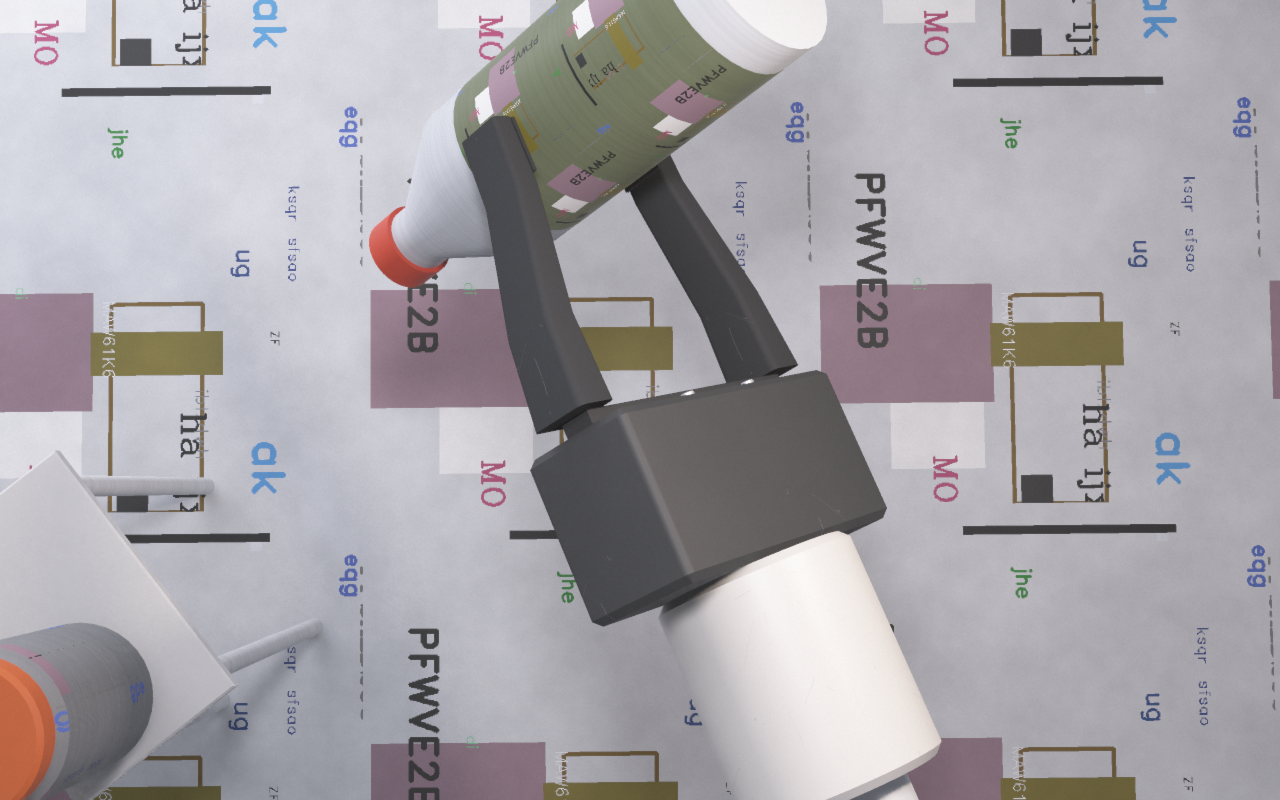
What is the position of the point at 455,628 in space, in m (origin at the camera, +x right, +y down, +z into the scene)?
(-0.110, 0.137, 0.935)

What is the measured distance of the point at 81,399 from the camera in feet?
3.09

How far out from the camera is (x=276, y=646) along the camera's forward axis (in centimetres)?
81.7

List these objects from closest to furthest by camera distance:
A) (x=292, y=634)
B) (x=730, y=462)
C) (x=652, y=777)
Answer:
(x=730, y=462)
(x=292, y=634)
(x=652, y=777)

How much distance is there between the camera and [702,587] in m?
0.51

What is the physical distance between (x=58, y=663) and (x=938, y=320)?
0.55 meters

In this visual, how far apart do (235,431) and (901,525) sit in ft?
1.33

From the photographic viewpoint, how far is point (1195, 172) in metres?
0.95

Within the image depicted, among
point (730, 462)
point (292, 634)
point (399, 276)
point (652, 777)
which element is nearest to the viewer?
point (730, 462)

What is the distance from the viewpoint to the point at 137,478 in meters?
0.80

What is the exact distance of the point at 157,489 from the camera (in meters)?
0.83

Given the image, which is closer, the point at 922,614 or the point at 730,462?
the point at 730,462

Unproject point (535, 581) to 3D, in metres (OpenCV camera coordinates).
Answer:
(-0.063, 0.109, 0.936)

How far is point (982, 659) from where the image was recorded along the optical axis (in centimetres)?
93.3

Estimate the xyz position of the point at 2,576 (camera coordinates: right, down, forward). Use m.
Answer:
(-0.285, 0.079, 0.698)

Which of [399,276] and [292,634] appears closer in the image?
[399,276]

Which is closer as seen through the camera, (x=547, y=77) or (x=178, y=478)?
(x=547, y=77)

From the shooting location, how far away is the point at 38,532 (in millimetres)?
700

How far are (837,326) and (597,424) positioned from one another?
46.9cm

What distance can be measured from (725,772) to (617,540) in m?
0.09

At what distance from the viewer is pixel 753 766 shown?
50.1 cm

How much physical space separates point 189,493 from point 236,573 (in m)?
0.07

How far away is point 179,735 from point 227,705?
34 mm
